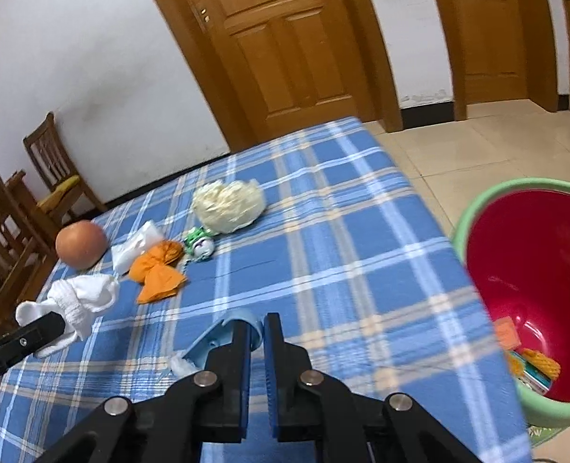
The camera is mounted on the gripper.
Query: which one is more distant the surface at column 379, row 76 or the surface at column 405, row 241
Answer in a sentence.
Result: Comparing how far the surface at column 379, row 76 and the surface at column 405, row 241 are from the camera, the farther is the surface at column 379, row 76.
Query: Estimate, in the real 3D scene, the distance from the surface at column 165, row 372 to the surface at column 179, row 155. Report lengths in centimeters. Answer in a sentence.
Result: From the surface at column 165, row 372 to the surface at column 179, row 155 it is 163.0 centimetres.
Query: Quick one: depth of the surface at column 293, row 249? Report lengths in centimeters. Answer in a sentence.
Result: The surface at column 293, row 249 is at a depth of 24.0 centimetres.
